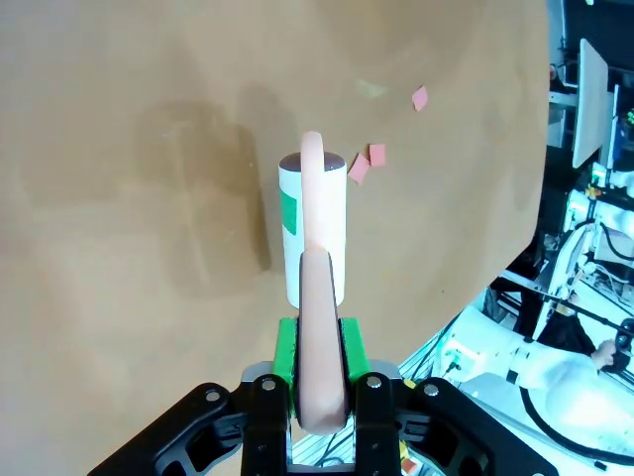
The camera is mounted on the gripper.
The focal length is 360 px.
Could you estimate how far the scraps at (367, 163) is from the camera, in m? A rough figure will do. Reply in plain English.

Roughly 0.32 m.

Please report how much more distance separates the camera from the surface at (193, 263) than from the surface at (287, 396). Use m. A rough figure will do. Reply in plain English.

Estimated 0.13 m.

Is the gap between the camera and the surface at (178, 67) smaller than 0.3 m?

yes

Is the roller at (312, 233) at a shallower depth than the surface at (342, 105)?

yes

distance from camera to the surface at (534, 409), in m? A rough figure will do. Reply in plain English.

About 0.64 m.

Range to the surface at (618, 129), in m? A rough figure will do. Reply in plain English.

It's 2.74 m away.

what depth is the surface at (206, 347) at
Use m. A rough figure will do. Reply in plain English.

Close to 0.27 m.

